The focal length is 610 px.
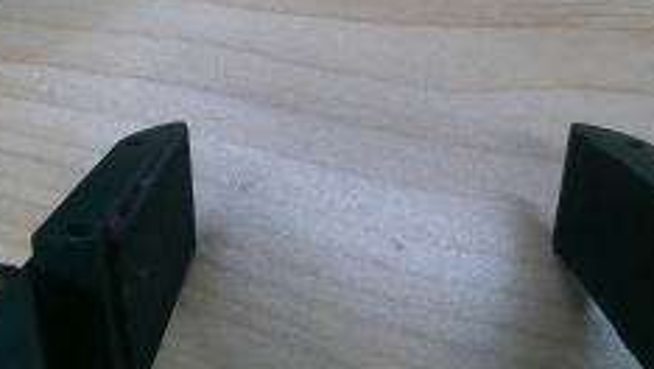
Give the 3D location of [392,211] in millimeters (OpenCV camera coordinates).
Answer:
(12, 5, 110)

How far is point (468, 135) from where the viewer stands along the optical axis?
4.60 inches

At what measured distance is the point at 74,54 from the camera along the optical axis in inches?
4.90

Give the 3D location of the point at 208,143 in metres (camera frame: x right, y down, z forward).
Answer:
(-0.023, -0.008, 0.116)

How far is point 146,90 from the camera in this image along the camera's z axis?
121mm

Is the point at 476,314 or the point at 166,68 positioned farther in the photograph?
the point at 166,68

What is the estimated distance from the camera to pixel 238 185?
0.112 meters

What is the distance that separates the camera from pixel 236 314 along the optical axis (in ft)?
0.336

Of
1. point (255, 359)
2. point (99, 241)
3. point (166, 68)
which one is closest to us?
point (99, 241)

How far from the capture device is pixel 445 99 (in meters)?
0.120

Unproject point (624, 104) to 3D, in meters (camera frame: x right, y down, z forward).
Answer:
(0.059, -0.016, 0.120)

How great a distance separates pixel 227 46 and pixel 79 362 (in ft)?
0.250

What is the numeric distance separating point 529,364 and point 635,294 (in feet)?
0.094

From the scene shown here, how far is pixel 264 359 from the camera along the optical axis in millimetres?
100

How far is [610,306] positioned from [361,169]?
49mm

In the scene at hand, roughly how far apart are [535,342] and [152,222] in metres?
0.065

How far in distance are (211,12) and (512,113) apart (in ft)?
0.219

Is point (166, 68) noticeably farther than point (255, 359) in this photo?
Yes

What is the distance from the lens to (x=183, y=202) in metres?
0.087

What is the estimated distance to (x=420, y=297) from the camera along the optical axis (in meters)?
0.104

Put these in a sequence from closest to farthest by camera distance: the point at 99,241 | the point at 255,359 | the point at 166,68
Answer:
1. the point at 99,241
2. the point at 255,359
3. the point at 166,68

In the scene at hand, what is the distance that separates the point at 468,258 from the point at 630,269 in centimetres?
3.3

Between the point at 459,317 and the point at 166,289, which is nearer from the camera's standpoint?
the point at 166,289
